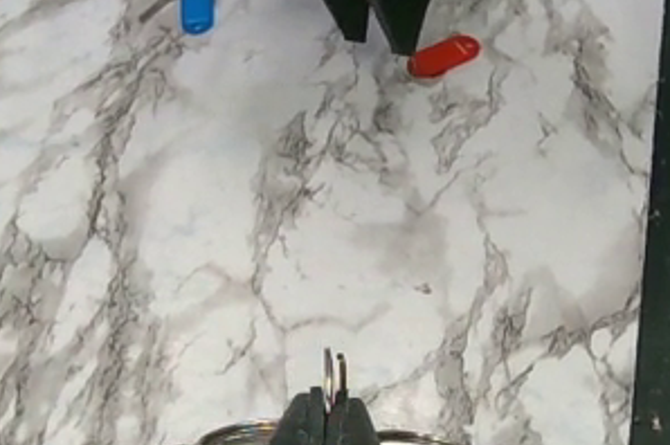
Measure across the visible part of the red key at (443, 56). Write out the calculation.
Real size ≈ 4.8 cm
Edges: (409, 73), (476, 40)
Size in the image = √((476 - 409)² + (73 - 40)²) = 75 px
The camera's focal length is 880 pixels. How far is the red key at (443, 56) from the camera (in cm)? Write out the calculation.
Depth = focal length · real size / size in the image = 880 · 4.8 / 75 = 56.3 cm
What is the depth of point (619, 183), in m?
0.484
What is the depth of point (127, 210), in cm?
50.8
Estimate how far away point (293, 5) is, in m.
0.599
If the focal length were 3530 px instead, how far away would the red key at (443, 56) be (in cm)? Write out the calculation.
Depth = focal length · real size / size in the image = 3530 · 4.8 / 75 = 225.9 cm
